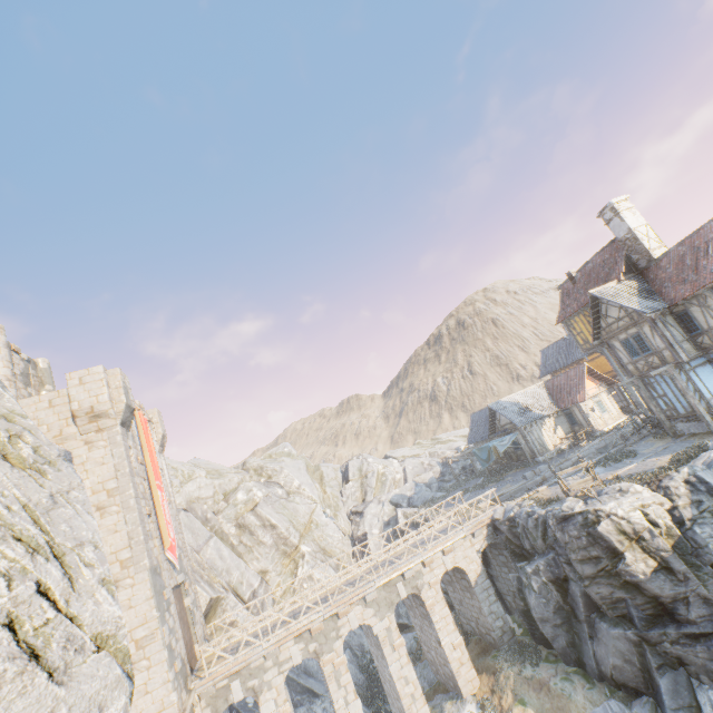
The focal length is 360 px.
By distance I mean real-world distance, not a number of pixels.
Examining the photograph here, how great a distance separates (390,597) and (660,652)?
37.0 ft

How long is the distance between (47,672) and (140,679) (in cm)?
916

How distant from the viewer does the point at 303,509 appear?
121 feet

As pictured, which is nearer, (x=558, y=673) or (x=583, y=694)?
(x=583, y=694)

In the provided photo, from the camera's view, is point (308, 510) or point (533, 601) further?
point (308, 510)

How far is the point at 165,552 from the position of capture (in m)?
17.8

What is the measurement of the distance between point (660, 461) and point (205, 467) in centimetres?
3915

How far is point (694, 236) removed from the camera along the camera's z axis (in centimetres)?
1959

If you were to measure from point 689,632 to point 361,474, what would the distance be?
32.8 m

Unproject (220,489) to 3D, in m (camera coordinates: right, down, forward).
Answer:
(-13.43, 13.11, 35.09)

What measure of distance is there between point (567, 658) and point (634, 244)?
23895mm

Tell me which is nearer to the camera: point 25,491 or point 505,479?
point 25,491

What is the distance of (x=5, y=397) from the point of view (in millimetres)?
11141

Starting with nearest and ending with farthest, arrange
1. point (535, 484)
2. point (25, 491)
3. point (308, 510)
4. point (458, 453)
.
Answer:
point (25, 491) → point (535, 484) → point (308, 510) → point (458, 453)

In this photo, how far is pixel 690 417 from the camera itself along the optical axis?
20.7 meters

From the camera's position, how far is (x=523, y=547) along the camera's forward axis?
67.1 ft

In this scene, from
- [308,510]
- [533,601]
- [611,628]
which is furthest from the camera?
[308,510]

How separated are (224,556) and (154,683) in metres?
15.4

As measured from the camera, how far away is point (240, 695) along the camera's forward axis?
15945 millimetres

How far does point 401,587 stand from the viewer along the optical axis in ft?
63.3

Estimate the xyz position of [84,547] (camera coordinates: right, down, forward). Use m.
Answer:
(-7.44, 5.22, 9.74)

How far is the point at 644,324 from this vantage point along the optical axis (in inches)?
827

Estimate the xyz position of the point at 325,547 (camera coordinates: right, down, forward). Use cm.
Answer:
(-299, 1864, 3478)
